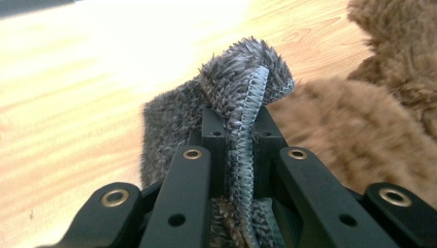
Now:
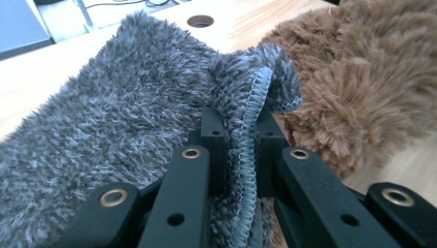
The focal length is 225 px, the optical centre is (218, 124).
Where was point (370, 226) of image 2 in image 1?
on the gripper
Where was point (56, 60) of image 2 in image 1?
[103, 15]
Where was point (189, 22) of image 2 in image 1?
out of view
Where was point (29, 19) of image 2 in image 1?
out of view
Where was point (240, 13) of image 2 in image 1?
out of view
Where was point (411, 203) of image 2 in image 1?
on the gripper
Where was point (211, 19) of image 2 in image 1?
out of view
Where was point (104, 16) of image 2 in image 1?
out of view
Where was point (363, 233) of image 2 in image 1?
on the gripper
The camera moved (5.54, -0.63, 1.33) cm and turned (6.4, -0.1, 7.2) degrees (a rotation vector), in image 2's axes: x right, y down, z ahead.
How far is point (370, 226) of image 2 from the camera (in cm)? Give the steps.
Same point in image 1: it moves with the camera, so can't triangulate
Depth by eye: about 4.8 cm
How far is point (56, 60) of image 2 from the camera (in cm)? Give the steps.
Same point in image 1: (103, 15)
Lens distortion: small
With the camera's turn undone = (103, 15) rotated by (-6.4, 0.1, -7.2) degrees = (98, 59)
Shift in x = 98 - 56 = 42 px
Pixels from centre = 98 - 218 = -120 px
Depth = (focal length * move right - pixels from centre * move ahead) / shift = (225 * 5.54 - (-120) * 1.33) / 42 = (1246.5 - (-159.6)) / 42 = 1406.1 / 42 = 33.5 cm
